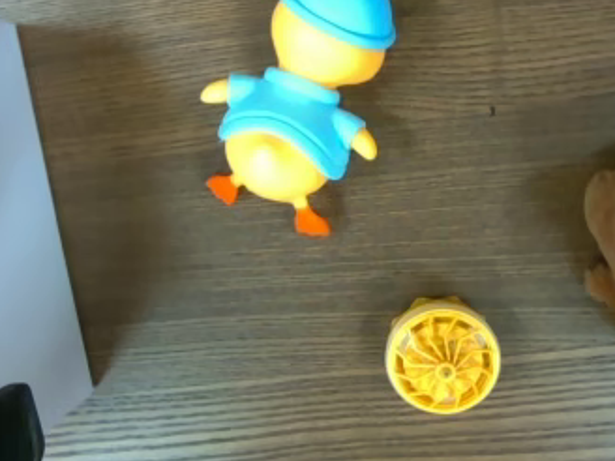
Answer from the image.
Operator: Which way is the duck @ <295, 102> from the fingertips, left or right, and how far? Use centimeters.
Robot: Left by 2.2 cm.
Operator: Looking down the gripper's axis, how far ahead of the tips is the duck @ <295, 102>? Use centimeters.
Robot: 17.5 cm.
